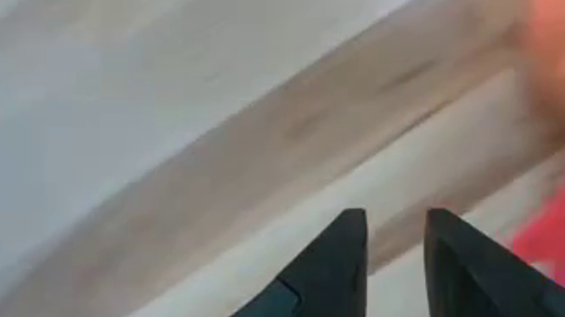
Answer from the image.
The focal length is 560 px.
camera-to-spot at (238, 174) minus camera-to-spot at (564, 231)? I need it in centimeters. Number only.

3.1

Quick sanity check: the spot at (33, 190) more than 14cm out from the camera? (yes/no)

Yes

Work out how far the spot at (264, 104) is from the camera's viewpoint. I need it in centimeters. Number only.

21.1

Which lies at a shorter distance from the camera: the spot at (360, 236) or the spot at (254, 85)?

spot at (360, 236)

What depth does the camera see the spot at (147, 155) at? I need it in centimeters. Number only.

21.4

